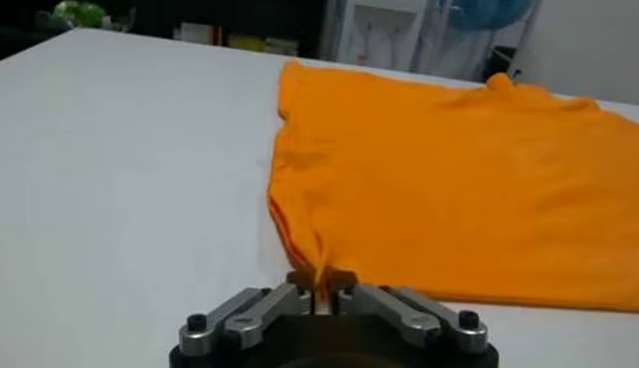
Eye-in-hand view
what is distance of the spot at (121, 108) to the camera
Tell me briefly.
About 15.6 in.
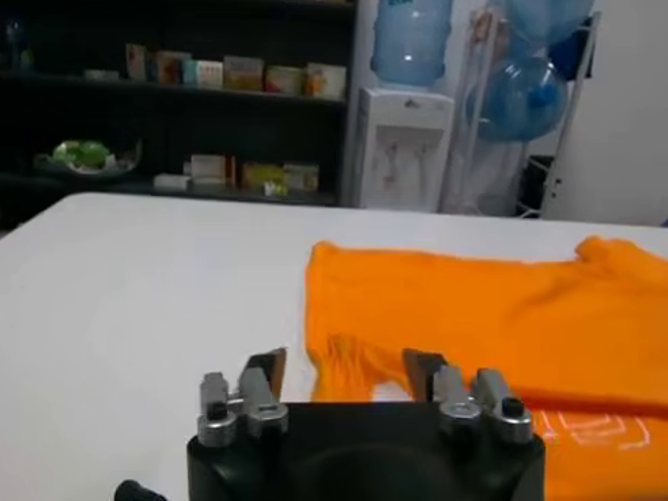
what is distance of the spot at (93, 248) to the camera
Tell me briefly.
About 18.3 in.
